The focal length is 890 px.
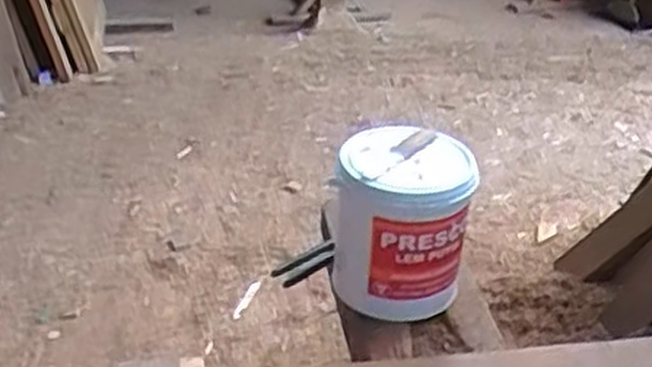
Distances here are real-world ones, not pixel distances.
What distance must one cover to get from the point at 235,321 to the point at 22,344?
52.4cm

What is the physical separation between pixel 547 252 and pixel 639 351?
1.592 meters

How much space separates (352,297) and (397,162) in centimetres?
19.3

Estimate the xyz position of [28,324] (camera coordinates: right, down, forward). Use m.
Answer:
(-0.751, 0.359, 2.308)

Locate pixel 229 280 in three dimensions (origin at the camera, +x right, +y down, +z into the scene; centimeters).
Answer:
(-27.3, 27.8, 255.5)

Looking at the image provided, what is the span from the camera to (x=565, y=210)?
112.67 inches

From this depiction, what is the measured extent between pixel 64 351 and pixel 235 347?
425mm

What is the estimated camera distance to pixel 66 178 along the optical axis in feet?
9.471

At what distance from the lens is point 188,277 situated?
2.544m

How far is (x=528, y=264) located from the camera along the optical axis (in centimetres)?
260.3

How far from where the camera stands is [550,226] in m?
2.791

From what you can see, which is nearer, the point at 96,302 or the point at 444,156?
the point at 444,156

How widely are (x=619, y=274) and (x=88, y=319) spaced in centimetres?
136.2

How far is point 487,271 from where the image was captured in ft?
8.317

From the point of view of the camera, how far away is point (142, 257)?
2.637 m

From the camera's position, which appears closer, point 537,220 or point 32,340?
point 32,340

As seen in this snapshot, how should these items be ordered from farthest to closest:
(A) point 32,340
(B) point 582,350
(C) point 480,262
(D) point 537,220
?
1. (D) point 537,220
2. (C) point 480,262
3. (A) point 32,340
4. (B) point 582,350

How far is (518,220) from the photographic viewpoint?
9.295 feet

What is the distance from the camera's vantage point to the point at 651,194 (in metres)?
2.164

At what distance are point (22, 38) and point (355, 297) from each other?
1.938m

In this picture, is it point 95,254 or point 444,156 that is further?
point 95,254

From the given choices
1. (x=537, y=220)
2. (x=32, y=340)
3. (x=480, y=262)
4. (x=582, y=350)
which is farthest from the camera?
(x=537, y=220)

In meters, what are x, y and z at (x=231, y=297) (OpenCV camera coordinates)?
(-0.259, 0.317, 2.461)
